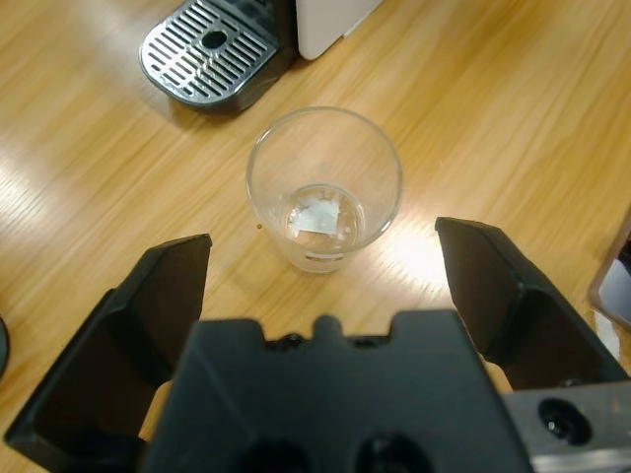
1. Along the viewing direction, how far away is the spot at [337, 82]? Measure in centimetres.
23.7 cm, roughly.
2. Along the viewing direction, how far away is the spot at [382, 406]? Measure in centimetres.
4.4 cm, roughly.
3. Along the viewing direction, how far away is the spot at [329, 100]? Measure in centimetres.
23.3 cm, roughly.
4. Along the viewing direction, how far away is the spot at [37, 43]? Measure in centimetres.
23.3 cm, roughly.
5. Along the viewing direction, how far away is the spot at [14, 304]? Measure in centimetres.
19.4 cm, roughly.
6. Along the viewing direction, how far away is the spot at [83, 296]? Measure in centimetres.
19.7 cm, roughly.
7. The spot at [329, 100] from the spot at [14, 304], distance? Measure in centimetres.
The distance is about 27.1 cm.
8. Depth reading at the spot at [112, 232]? Measure in centimetres.
Somewhere near 20.6 cm.
